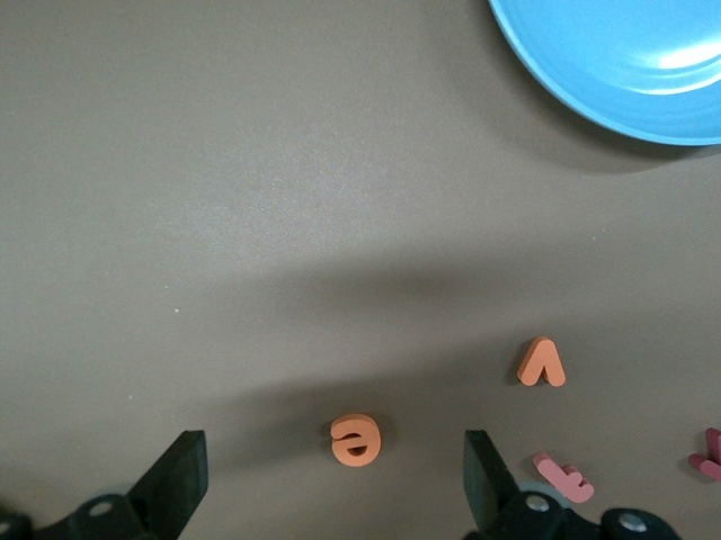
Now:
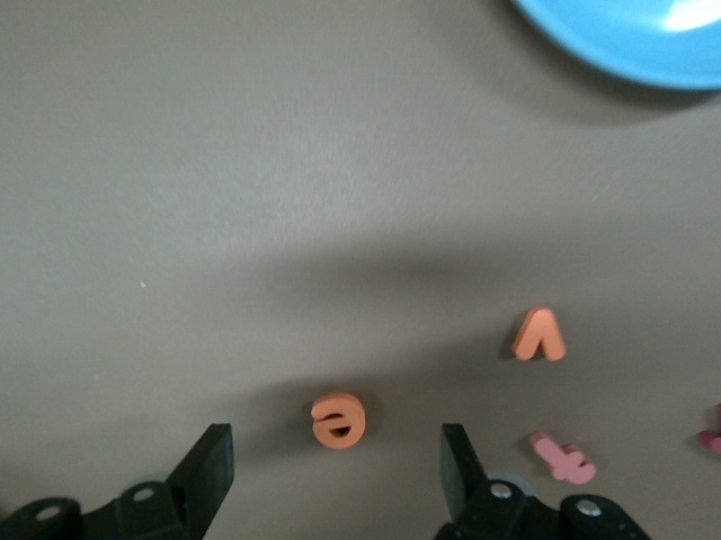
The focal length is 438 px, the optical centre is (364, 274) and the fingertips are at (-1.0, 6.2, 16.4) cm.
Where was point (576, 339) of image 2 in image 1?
[576, 367]
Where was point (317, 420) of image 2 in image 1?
[336, 439]
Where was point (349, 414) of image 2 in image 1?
[366, 435]
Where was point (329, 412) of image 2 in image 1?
[347, 432]
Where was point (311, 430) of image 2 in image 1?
[330, 448]
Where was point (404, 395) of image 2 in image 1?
[417, 416]
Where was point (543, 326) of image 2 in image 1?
[546, 355]
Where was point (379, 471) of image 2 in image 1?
[392, 488]
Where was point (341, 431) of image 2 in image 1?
[358, 450]
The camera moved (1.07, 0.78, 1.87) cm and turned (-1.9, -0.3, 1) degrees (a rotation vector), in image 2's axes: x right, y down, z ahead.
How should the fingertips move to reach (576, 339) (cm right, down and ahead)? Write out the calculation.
Match in image 1: (576, 367)
Lens distortion: small
Without the rotation = (576, 367) rotated by (1.9, 0.3, -1) degrees = (579, 348)
Shift in y = 348 - 339 = 9 px, too small to triangulate
Depth by eye ≈ 20.9 cm
Right of the camera = (x - centre x) * depth / focal length = (576 - 364) * 20.9 / 438 = 10.1 cm
Down from the camera = (y - centre y) * depth / focal length = (339 - 274) * 20.9 / 438 = 3.1 cm
From the fingertips = (right, down, depth) - fingertips = (10.1, 3.1, 20.9) - (-1.0, 6.2, 16.4) = (11.1, -3.1, 4.5) cm
Between the fingers? no
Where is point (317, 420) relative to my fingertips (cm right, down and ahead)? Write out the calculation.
Match in image 1: (336, 439)
Lens distortion: small
Without the rotation = (336, 439) rotated by (1.9, 0.3, -1) degrees = (341, 423)
Shift in x = 341 - 317 = 24 px
Pixels from centre = 341 - 364 = -23 px
Depth = (focal length * move right - pixels from centre * move ahead) / shift = (438 * 1.07 - (-23) * 1.87) / 24 = (468.66 - (-43.01)) / 24 = 511.67 / 24 = 21.3 cm
Right of the camera = (x - centre x) * depth / focal length = (317 - 364) * 21.3 / 438 = -2.3 cm
Down from the camera = (y - centre y) * depth / focal length = (420 - 274) * 21.3 / 438 = 7.1 cm
From the fingertips = (right, down, depth) - fingertips = (-2.3, 7.1, 21.3) - (-1.0, 6.2, 16.4) = (-1.3, 0.9, 4.9) cm
Between the fingers? no
